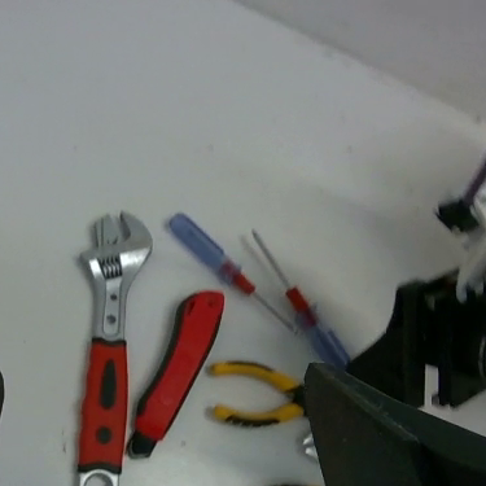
Please work out how wide the red-and-black utility knife is.
30mm
Can you estimate how long the red-and-black utility knife is?
153mm
Depth of the red-handled wrench from the viewer?
402mm
